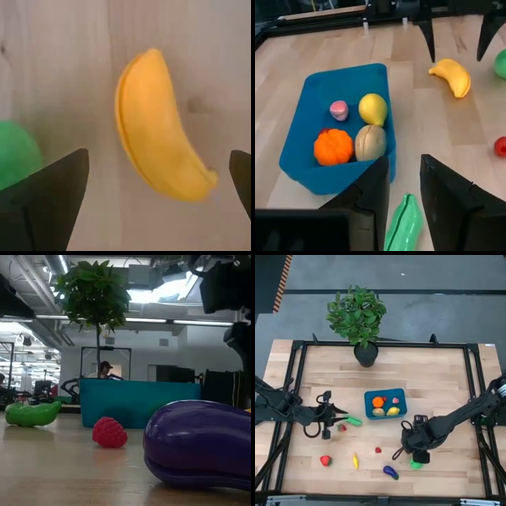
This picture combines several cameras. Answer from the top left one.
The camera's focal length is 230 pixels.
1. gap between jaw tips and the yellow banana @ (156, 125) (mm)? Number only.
20
